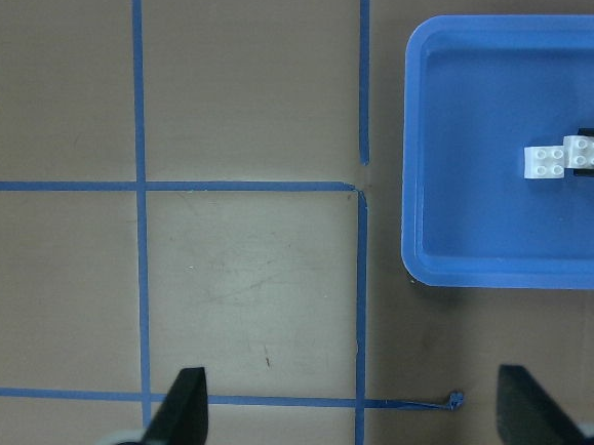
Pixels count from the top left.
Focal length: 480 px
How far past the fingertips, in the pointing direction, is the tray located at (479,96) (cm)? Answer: 35.1
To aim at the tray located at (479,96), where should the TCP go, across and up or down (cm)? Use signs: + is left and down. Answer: [-15.3, -12.7]
